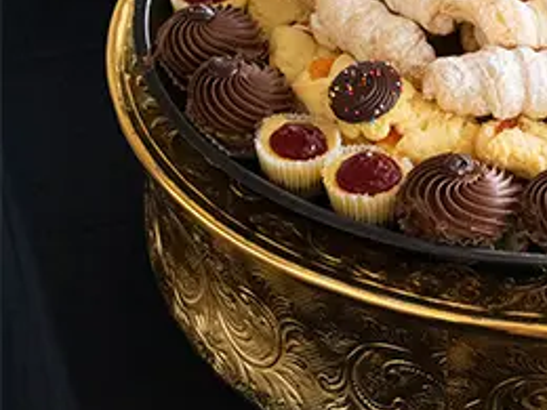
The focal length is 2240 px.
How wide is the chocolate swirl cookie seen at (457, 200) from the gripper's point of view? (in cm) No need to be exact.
5
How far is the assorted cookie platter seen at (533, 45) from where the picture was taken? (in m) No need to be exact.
1.10
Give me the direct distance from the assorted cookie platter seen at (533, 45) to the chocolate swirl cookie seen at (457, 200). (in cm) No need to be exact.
10
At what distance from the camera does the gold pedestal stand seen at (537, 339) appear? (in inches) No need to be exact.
40
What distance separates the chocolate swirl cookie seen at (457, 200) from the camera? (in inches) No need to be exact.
41
